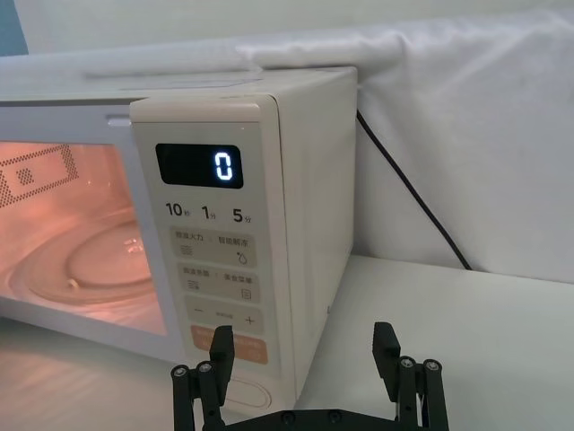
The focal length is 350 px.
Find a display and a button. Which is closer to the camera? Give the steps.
Display: at (198, 166), depth ≈ 19.3 cm
Button: at (256, 393), depth ≈ 26.1 cm
Depths: 19.3 < 26.1
Closer to the camera: display
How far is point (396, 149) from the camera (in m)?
0.44
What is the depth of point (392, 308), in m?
0.41
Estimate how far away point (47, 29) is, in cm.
70.5
